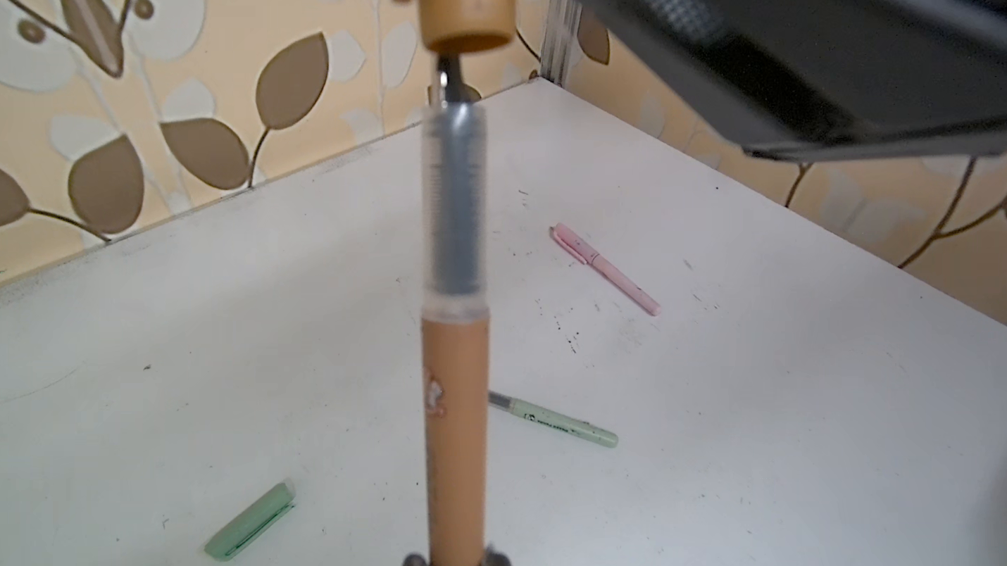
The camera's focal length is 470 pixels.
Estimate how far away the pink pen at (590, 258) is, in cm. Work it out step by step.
True size ~ 14.0 cm
Edges: (552, 227), (657, 314)
Apparent size = sqrt((657 - 552)**2 + (314 - 227)**2) = 136 px
Depth = focal length * true size / apparent size = 470 * 14.0 / 136 = 48.4 cm
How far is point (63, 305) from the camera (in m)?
0.439
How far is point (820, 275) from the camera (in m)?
0.473
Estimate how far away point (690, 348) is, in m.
0.416
